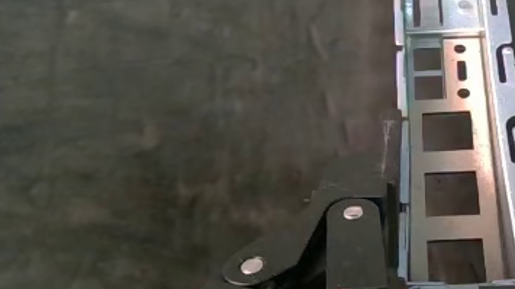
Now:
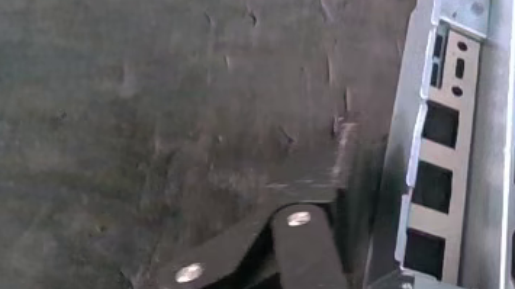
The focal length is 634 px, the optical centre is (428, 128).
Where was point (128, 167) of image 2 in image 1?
[157, 214]
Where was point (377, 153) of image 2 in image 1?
hidden
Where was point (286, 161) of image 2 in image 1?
[299, 195]
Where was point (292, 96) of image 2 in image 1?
[297, 133]
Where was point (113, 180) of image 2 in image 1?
[146, 227]
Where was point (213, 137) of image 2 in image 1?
[230, 178]
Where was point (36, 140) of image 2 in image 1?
[73, 197]
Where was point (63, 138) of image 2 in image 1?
[96, 193]
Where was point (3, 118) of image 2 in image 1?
[41, 180]
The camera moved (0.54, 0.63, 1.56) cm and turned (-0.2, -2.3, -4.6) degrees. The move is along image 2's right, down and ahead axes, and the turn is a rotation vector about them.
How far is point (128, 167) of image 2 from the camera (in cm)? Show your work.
In image 1: (157, 214)
Lens distortion: small
Corrected for the turn = (157, 214) rotated by (0.2, 2.3, 4.6) degrees = (181, 190)
Disparity in x = 181 - 128 = 53 px
Pixels from centre = 181 - 428 = -247 px
Depth = (focal length × move right - pixels from centre × move ahead) / disparity = (634 × 0.54 - (-247) × 1.56) / 53 = (342.36 - (-385.32)) / 53 = 727.68 / 53 = 13.7 cm
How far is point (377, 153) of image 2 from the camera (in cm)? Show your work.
In image 1: hidden, so can't triangulate
Depth ≈ 17.0 cm
